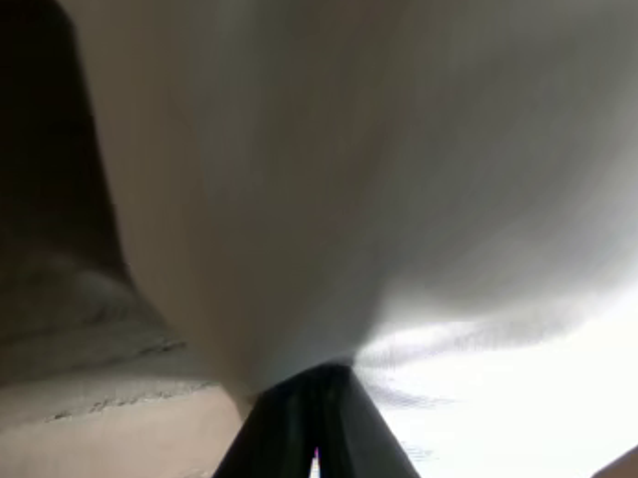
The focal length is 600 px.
Is the white fabric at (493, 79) on the gripper's right or left side? right
how far till the fingertips are even with the white fabric around 10 millimetres
